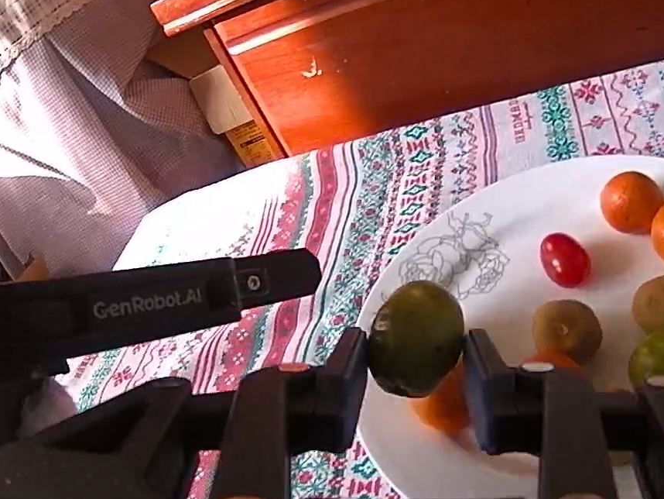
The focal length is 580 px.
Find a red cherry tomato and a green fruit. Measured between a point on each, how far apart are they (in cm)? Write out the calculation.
Red cherry tomato: at (567, 264), depth ≈ 24.8 cm
Green fruit: at (417, 327), depth ≈ 13.8 cm
Gap across the image ≈ 6.7 cm
Depth gap = 24.8 − 13.8 = 11.0 cm
Total distance = √(gap across the image² + depth gap²) = √(6.7² + 11.0²) = 12.9 cm
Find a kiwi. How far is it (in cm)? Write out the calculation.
Pixel: (567, 327)
Opposite edges: (532, 317), (602, 339)
Size in the image = √((602 − 532)² + (339 − 317)²) = 73 px
Real size ≈ 2.9 cm
Distance = focal length × real size / size in the image = 580 × 2.9 / 73 = 23.0 cm
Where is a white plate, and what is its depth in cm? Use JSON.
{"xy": [481, 246], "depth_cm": 29.4}
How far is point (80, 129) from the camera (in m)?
0.536
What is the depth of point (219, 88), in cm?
58.0
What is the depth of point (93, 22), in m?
0.526
